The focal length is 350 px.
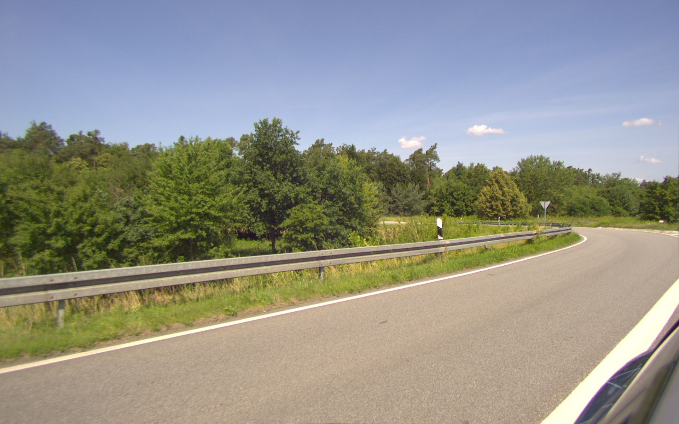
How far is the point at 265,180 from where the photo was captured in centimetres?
2447

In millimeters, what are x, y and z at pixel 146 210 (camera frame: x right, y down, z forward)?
(-11069, 148, 20608)

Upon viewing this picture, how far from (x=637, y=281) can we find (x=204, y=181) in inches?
761

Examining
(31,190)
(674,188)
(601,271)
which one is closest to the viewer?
(601,271)

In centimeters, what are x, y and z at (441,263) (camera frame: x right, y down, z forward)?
(273, 137, 901)

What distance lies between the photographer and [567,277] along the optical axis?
315 inches

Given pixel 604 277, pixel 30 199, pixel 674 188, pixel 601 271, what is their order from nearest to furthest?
pixel 604 277 < pixel 601 271 < pixel 30 199 < pixel 674 188

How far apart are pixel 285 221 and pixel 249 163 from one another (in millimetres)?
5528

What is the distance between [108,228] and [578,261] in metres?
20.1

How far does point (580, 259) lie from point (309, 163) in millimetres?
21301

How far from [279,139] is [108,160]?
2295 centimetres

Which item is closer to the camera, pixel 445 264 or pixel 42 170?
pixel 445 264

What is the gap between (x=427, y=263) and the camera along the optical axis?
348 inches

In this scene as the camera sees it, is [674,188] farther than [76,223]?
Yes

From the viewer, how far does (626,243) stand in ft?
54.8

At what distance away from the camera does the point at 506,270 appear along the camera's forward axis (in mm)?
8947

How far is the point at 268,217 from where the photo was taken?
84.3 feet

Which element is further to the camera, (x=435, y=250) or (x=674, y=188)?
(x=674, y=188)

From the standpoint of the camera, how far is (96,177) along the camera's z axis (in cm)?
3400

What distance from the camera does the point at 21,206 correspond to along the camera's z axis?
15401mm

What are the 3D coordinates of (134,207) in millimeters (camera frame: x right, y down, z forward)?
(-12078, 6, 21110)

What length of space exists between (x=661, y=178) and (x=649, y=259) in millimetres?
48099

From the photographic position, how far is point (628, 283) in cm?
729
